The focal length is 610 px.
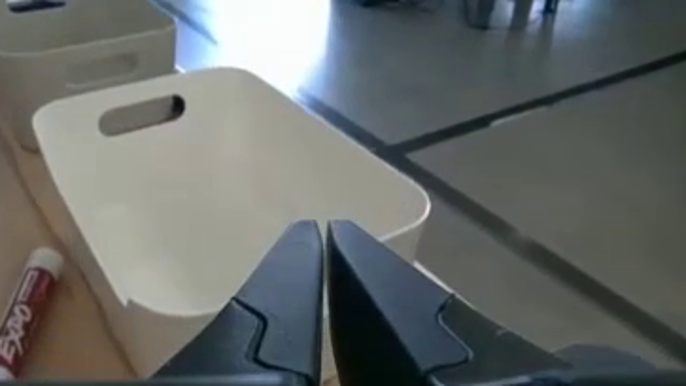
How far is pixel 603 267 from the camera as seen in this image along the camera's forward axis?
5.471ft

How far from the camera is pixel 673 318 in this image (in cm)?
153.9

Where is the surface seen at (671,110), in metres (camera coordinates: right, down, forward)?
(1.257, -0.323, 2.501)

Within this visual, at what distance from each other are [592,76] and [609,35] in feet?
2.042

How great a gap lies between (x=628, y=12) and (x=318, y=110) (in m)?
2.214

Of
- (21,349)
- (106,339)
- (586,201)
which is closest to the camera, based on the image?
(21,349)

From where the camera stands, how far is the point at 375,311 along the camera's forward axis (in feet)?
0.256

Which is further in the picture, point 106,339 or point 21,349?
point 106,339

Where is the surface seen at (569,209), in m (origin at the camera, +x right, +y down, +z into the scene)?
(0.650, 0.042, 1.879)

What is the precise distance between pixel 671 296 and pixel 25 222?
1.594m

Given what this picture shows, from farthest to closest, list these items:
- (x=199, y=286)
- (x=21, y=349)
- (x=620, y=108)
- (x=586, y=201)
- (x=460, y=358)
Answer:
(x=620, y=108) → (x=586, y=201) → (x=199, y=286) → (x=21, y=349) → (x=460, y=358)

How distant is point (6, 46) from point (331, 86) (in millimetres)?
1985

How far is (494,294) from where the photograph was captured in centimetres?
154.9

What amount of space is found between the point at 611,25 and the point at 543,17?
1.107ft

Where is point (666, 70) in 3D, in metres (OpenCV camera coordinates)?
(1.424, -0.547, 2.866)

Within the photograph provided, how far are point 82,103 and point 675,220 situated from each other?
6.202 ft

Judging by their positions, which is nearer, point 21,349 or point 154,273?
point 21,349

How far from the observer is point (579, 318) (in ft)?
4.941

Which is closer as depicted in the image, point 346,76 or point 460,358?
point 460,358

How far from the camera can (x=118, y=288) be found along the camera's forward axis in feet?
0.800

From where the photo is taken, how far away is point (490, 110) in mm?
2397

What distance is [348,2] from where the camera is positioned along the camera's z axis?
134.83 inches

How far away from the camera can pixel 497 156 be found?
6.941ft
